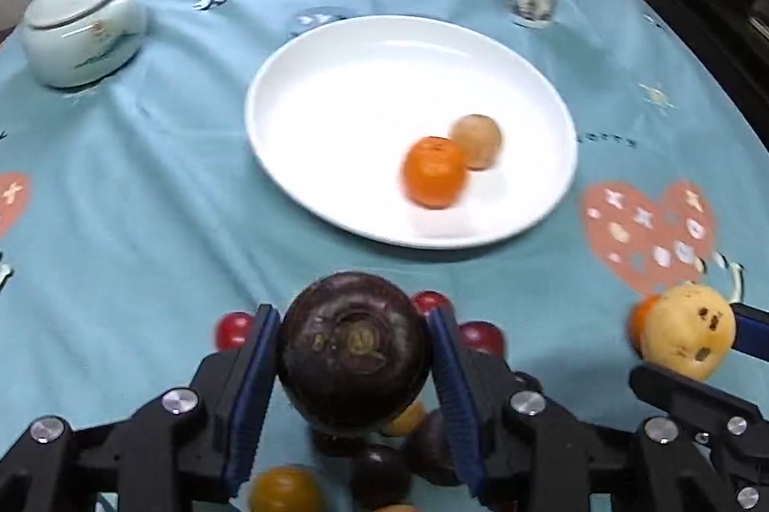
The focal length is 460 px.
width (the orange fruit at (436, 165)) = 43 millimeters
sensor-to-orange fruit at (436, 165) distance = 292 millimeters
spatial distance the dark purple fruit at (353, 343) to the dark red fruit at (233, 326) = 150 millimeters
